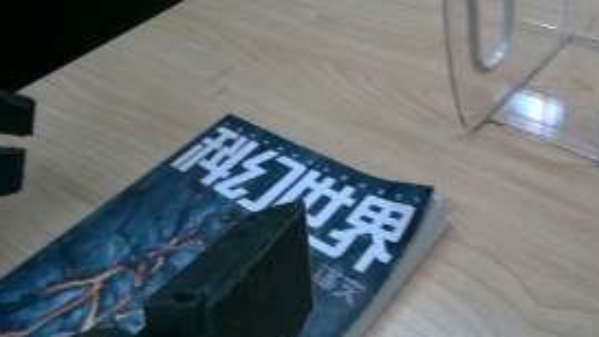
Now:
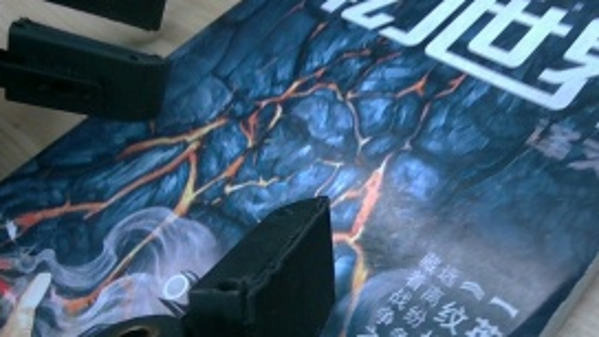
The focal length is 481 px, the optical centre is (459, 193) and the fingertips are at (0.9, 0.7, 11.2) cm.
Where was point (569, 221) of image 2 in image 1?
[323, 329]
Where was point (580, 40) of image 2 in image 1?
[357, 210]
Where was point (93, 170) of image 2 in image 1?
[20, 307]
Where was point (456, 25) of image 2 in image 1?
[287, 197]
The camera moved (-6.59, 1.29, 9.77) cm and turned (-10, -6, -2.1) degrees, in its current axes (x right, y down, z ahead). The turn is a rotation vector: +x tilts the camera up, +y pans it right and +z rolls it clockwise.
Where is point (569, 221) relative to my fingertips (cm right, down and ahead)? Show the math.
In image 1: (323, 329)
Lens distortion: small
With the camera's turn undone = (323, 329) rotated by (10, 6, 2.1) degrees = (376, 236)
Shift in x = 376 - 569 = -193 px
Pixels from centre = 376 - 459 = -83 px
Depth = (focal length * move right - pixels from centre * move ahead) / shift = (481 * (-6.59) - (-83) * 9.77) / (-193) = (-3169.79 - (-810.91)) / (-193) = -2358.88 / (-193) = 12.2 cm
Right of the camera = (x - centre x) * depth / focal length = (569 - 459) * 12.2 / 481 = 2.8 cm
Down from the camera = (y - centre y) * depth / focal length = (221 - 193) * 12.2 / 481 = 0.7 cm
From the fingertips = (right, down, depth) - fingertips = (2.8, 0.7, 12.2) - (0.9, 0.7, 11.2) = (1.9, 0.0, 1.0) cm
Between the fingers? maybe
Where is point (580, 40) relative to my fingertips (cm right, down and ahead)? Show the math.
In image 1: (357, 210)
Lens distortion: small
With the camera's turn undone = (357, 210) rotated by (10, 6, 2.1) degrees = (409, 123)
Shift in x = 409 - 580 = -171 px
Pixels from centre = 409 - 459 = -50 px
Depth = (focal length * move right - pixels from centre * move ahead) / shift = (481 * (-6.59) - (-50) * 9.77) / (-171) = (-3169.79 - (-488.5)) / (-171) = -2681.29 / (-171) = 15.7 cm
Right of the camera = (x - centre x) * depth / focal length = (580 - 459) * 15.7 / 481 = 3.9 cm
Down from the camera = (y - centre y) * depth / focal length = (40 - 193) * 15.7 / 481 = -5.0 cm
From the fingertips = (right, down, depth) - fingertips = (3.9, -5.0, 15.7) - (0.9, 0.7, 11.2) = (3.0, -5.7, 4.5) cm
Between the fingers? no
